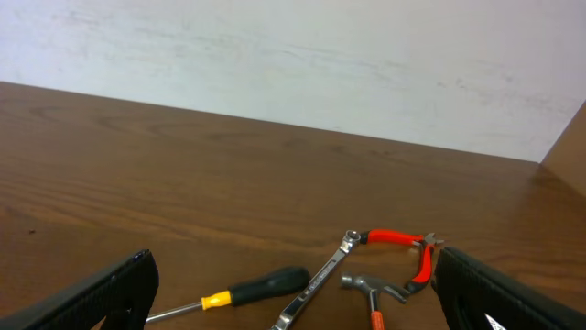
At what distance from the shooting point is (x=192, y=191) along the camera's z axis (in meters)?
0.388

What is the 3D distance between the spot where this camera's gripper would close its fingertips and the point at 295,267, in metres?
0.205

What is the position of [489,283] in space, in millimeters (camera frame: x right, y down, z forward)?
(47, 29, 70)

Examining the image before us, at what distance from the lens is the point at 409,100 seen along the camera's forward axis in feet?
1.907

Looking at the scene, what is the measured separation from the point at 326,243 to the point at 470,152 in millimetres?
462

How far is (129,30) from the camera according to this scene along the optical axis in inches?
21.17

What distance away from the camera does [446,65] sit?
54.7 cm

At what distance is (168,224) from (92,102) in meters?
0.398

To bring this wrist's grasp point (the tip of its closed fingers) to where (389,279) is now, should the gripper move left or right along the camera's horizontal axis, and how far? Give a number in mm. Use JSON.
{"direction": "right", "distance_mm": 104}

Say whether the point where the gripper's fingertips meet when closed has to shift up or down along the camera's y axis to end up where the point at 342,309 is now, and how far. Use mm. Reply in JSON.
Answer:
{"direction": "down", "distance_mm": 99}

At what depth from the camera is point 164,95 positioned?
59.6 cm

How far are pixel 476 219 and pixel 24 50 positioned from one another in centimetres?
84.4

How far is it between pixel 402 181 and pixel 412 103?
0.189m

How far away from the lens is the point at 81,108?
546 millimetres

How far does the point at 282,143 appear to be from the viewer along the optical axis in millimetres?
537

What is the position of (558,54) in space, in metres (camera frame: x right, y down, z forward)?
(0.483, -0.197, 0.531)

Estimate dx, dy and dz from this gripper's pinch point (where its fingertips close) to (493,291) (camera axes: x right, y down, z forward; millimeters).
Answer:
(48, -5, -26)

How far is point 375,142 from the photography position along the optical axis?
59.9 centimetres

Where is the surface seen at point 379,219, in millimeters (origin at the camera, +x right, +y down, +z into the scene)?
(118, 74, 392)

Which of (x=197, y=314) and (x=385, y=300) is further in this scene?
(x=385, y=300)

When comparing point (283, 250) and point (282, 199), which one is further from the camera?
point (282, 199)

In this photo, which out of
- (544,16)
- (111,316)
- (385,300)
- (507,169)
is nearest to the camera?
(111,316)

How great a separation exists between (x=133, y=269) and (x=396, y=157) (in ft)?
1.765

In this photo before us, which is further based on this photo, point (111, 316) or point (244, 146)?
point (244, 146)

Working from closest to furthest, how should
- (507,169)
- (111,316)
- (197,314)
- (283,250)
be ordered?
(111,316) → (197,314) → (283,250) → (507,169)

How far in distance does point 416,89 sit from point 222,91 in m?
0.378

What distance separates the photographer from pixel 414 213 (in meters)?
0.416
